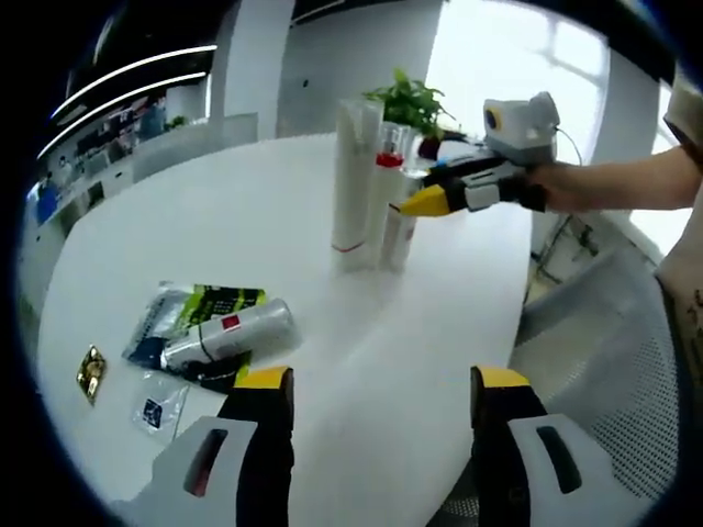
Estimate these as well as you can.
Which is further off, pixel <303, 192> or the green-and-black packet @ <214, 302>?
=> pixel <303, 192>
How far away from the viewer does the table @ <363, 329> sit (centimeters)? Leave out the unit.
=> 21
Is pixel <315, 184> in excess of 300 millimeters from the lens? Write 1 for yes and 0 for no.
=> 1
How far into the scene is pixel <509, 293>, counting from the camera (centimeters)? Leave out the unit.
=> 29
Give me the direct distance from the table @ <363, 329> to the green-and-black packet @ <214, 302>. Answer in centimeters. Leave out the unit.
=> 16
